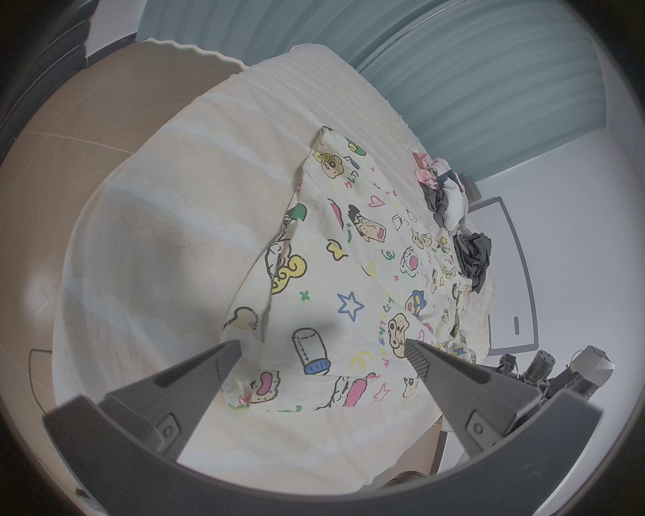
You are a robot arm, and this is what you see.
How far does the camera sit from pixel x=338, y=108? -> 12.2 inches
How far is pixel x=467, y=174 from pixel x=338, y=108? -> 82.8 inches
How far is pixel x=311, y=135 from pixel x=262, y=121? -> 2.9 inches
